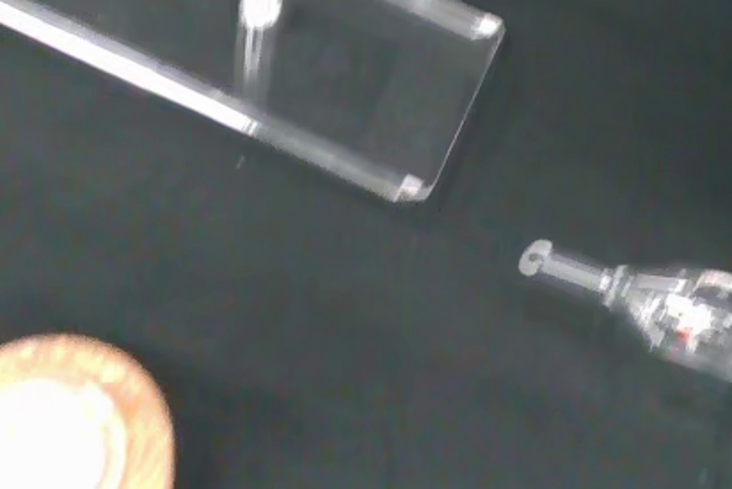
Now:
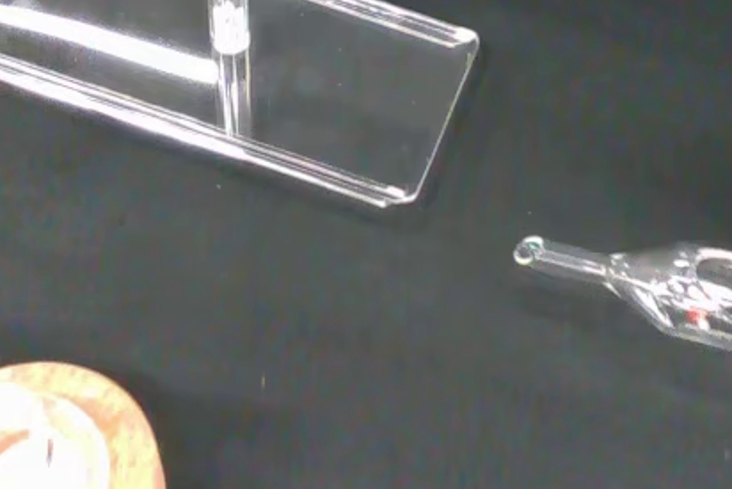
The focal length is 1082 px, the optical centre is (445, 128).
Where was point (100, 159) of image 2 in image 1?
[123, 124]
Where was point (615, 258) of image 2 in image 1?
[616, 274]
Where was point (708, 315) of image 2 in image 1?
[697, 336]
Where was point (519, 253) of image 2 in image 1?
[526, 259]
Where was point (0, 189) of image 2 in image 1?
[24, 147]
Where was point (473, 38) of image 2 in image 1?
[497, 29]
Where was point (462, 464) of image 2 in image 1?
[454, 463]
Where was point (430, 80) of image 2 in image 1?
[452, 70]
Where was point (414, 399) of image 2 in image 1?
[413, 395]
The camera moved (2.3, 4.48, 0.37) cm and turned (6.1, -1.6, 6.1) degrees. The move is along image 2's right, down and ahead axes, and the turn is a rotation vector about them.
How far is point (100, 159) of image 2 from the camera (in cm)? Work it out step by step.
Match in image 1: (123, 124)
Lens distortion: small
Corrected for the turn = (123, 124) rotated by (-6.1, 1.6, -6.1) degrees = (161, 272)
Shift in y = 272 − 159 = 113 px
Pixels from centre = 272 − 128 = 144 px
Depth = (focal length × move down − pixels from centre × move ahead) / shift = (1082 × 4.48 − 144 × 0.37) / 113 = (4847.36 − 53.28) / 113 = 4794.08 / 113 = 42.4 cm
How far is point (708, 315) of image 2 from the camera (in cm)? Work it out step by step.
Match in image 1: (697, 336)
Lens distortion: small
Corrected for the turn = (697, 336) rotated by (-6.1, 1.6, -6.1) degrees = (764, 429)
Shift in y = 429 − 315 = 114 px
Pixels from centre = 429 − 128 = 301 px
Depth = (focal length × move down − pixels from centre × move ahead) / shift = (1082 × 4.48 − 301 × 0.37) / 114 = (4847.36 − 111.37) / 114 = 4735.99 / 114 = 41.5 cm
